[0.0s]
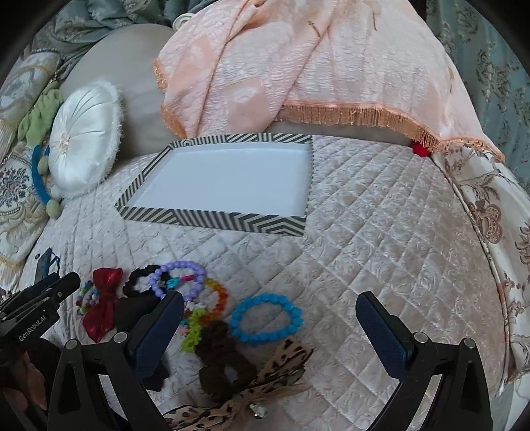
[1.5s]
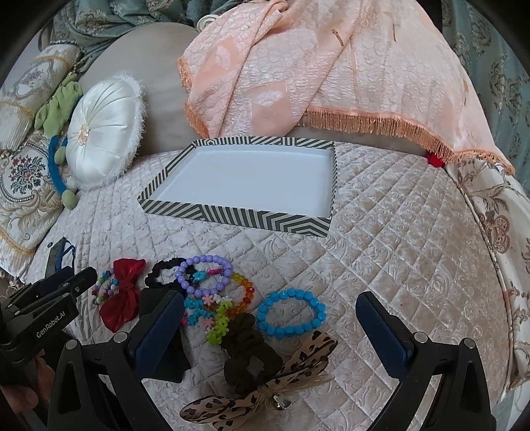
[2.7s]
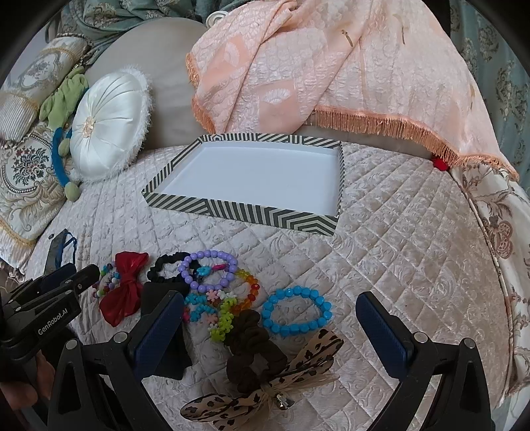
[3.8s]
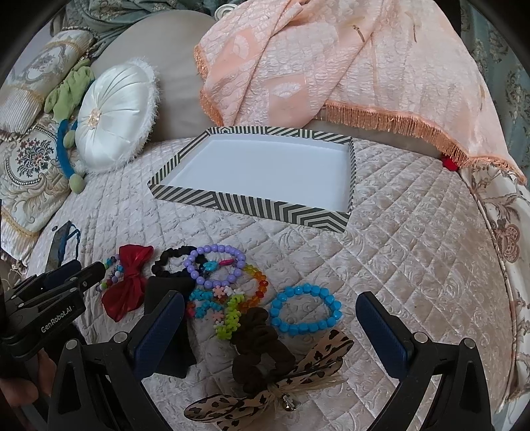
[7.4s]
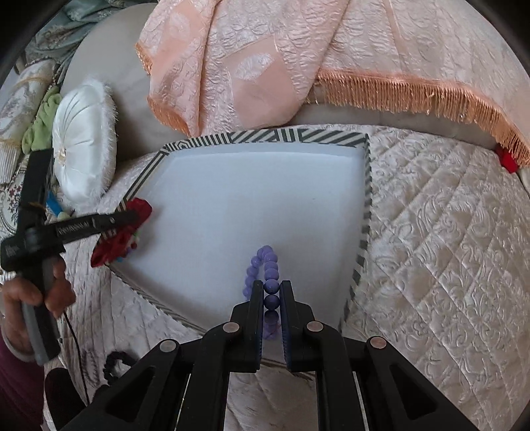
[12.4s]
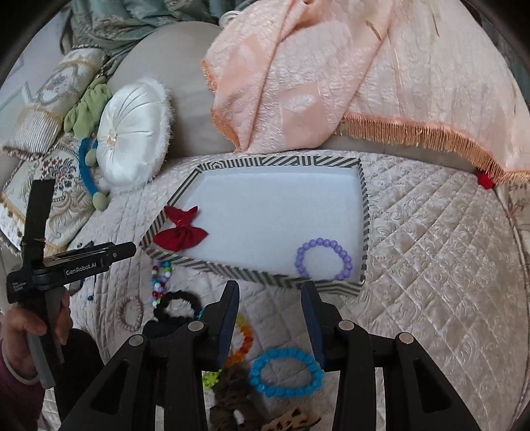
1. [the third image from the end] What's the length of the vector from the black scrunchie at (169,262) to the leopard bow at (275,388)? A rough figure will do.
Around 20 centimeters.
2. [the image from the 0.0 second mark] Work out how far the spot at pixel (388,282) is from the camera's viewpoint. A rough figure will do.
I'd say 20 centimeters.
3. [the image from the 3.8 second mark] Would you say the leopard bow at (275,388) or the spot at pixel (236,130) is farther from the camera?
The more distant is the spot at pixel (236,130).
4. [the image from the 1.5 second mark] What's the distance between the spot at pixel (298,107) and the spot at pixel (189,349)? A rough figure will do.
They're about 48 centimeters apart.
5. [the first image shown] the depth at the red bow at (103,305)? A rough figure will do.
It's roughly 18 centimeters from the lens.
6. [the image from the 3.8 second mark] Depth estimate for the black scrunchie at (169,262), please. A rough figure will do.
That's 25 centimeters.
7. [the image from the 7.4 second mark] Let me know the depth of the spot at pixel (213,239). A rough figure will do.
About 21 centimeters from the camera.
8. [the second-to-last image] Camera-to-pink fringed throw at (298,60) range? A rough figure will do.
Roughly 18 centimeters.
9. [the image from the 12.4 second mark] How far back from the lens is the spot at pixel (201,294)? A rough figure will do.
25 centimeters or so.
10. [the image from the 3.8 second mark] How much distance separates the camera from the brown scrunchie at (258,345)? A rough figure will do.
The camera is 15 centimeters from the brown scrunchie at (258,345).
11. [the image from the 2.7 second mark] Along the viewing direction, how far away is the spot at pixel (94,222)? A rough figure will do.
Close to 34 centimeters.
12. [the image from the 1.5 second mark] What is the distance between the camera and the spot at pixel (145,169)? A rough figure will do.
It's about 48 centimeters away.
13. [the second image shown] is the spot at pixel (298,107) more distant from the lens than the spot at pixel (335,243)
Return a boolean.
True
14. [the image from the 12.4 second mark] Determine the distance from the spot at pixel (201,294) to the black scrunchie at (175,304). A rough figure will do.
Around 4 centimeters.
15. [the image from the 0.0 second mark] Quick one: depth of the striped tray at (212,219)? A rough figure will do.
26 centimeters or so.
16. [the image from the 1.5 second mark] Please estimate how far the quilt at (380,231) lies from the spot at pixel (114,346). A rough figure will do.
approx 31 centimeters
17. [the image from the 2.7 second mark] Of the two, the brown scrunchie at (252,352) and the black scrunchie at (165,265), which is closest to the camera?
Looks like the brown scrunchie.
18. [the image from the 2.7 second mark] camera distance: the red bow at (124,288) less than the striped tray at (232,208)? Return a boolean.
True
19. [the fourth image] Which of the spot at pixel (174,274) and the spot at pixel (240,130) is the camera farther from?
The spot at pixel (240,130).
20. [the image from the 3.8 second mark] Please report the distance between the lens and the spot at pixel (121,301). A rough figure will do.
I'd estimate 19 centimeters.
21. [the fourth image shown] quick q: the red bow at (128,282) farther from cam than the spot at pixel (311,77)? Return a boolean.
False
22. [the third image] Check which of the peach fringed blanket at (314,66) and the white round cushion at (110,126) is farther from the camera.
The white round cushion lies farther out.
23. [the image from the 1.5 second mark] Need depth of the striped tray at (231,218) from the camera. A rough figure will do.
The striped tray at (231,218) sits about 28 centimeters away.
